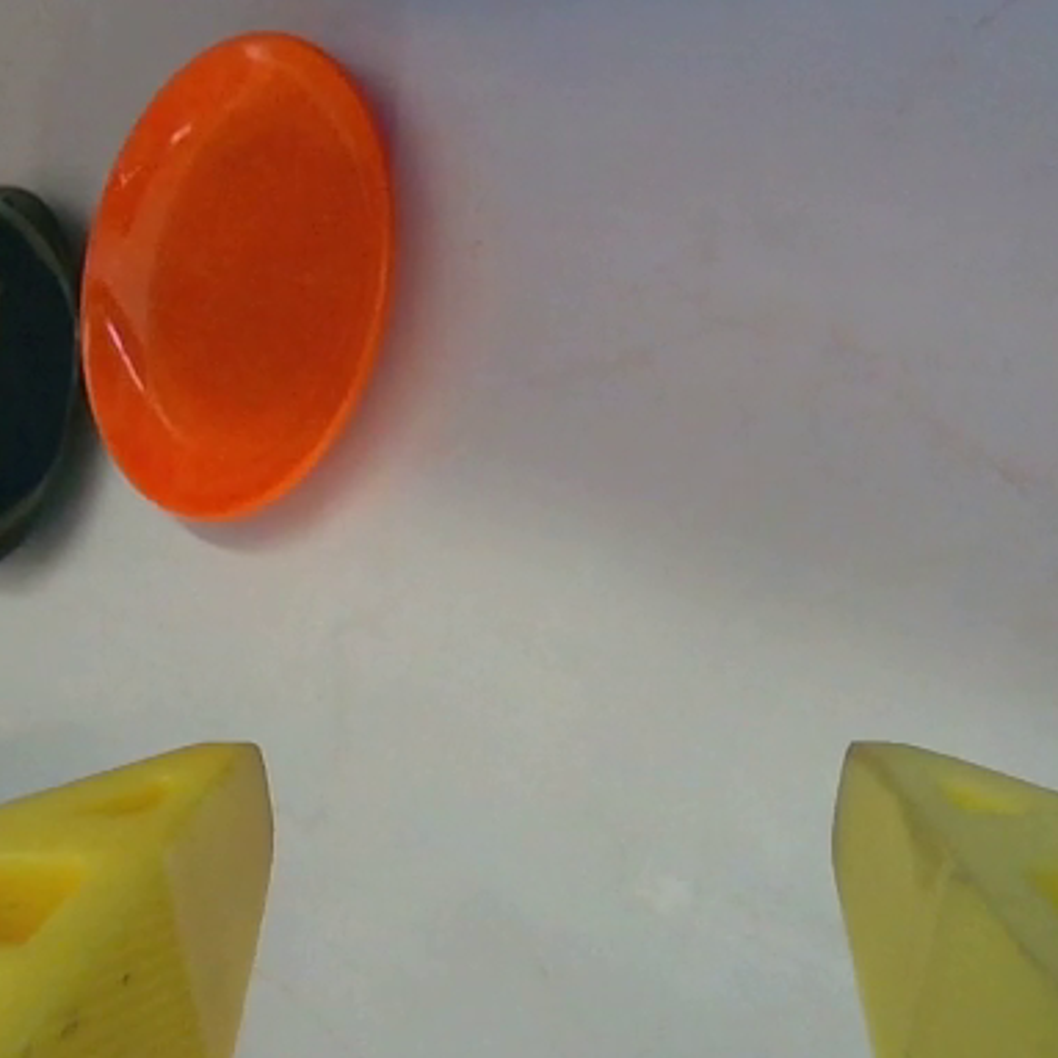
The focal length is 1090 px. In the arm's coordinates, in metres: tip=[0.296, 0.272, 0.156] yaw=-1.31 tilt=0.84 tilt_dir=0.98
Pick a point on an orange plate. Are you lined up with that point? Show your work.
Orange plate: pixel (241, 238)
Spot straight below the gripper: (990, 667)
Offset right in the image: about -0.221 m
Offset up in the image: about 0.120 m
Image right, in the arm's axes = (cos(yaw), sin(yaw)) = (cos(-1.31), sin(-1.31)) = (0.258, -0.966)
Image up, in the arm's axes = (-sin(yaw), cos(yaw)) = (0.966, 0.258)
Move = offset right * image right + offset up * image up = -0.221 * (0.258, -0.966) + 0.120 * (0.966, 0.258) = (0.059, 0.244) m
New position = tip + move = (0.296, 0.272) + (0.059, 0.244) = (0.355, 0.516) m
Length of the move = sqrt(0.059^2 + 0.244^2) = 0.251 m
Lined up (within 0.02 m)? 0.251 >= 0.02, so no
